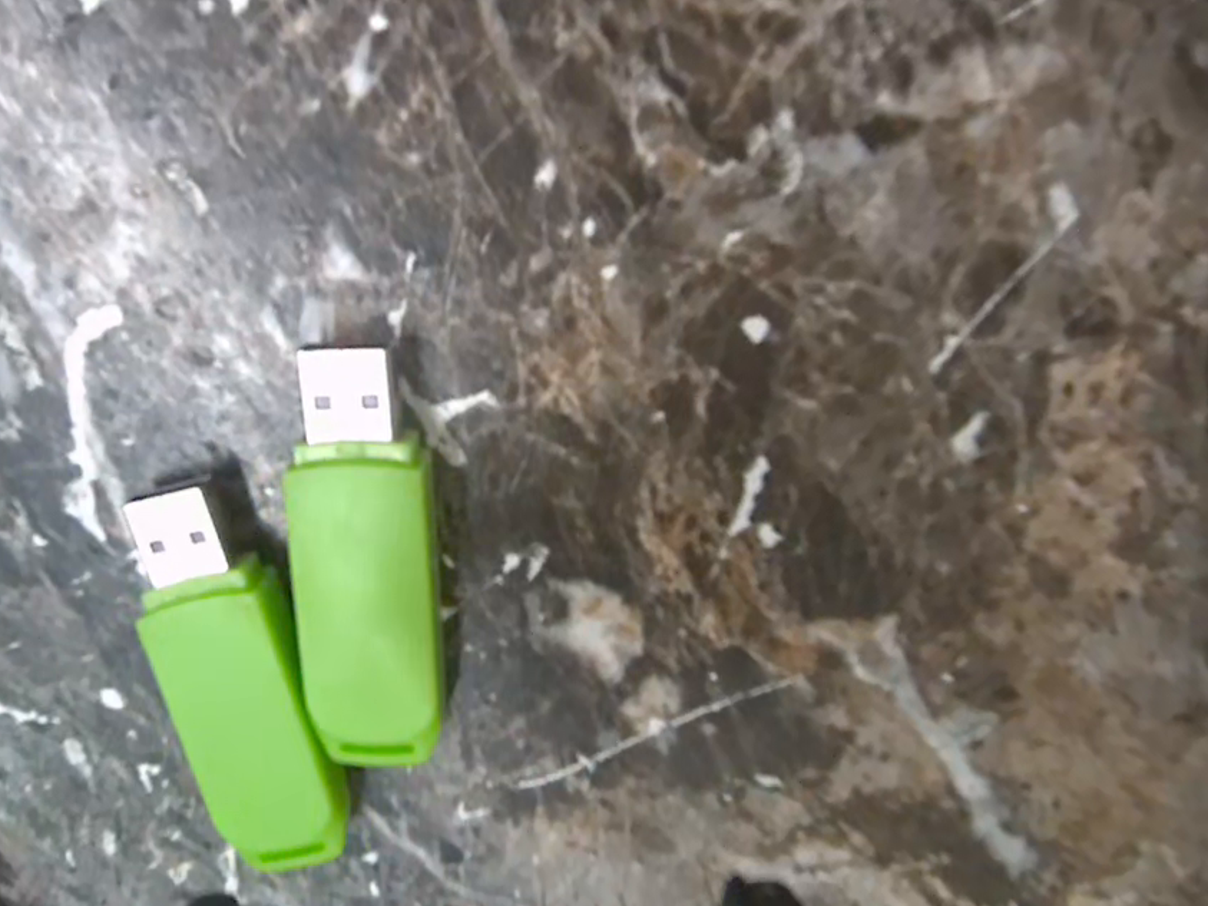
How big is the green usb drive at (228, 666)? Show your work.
Actual size ≈ 5.5 cm
Edges: (174, 490), (290, 867)
Size in pixels = √((290 − 174)² + (867 − 490)²) = 394 px
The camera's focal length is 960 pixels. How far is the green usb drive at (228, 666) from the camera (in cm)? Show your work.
Depth = focal length × actual size / size in pixels = 960 × 5.5 / 394 = 13.4 cm
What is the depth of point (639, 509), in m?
0.127
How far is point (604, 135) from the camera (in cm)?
11.6
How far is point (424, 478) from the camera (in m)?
0.124
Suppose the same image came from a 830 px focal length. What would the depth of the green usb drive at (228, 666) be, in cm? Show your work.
Depth = focal length × actual size / size in pixels = 830 × 5.5 / 394 = 11.6 cm
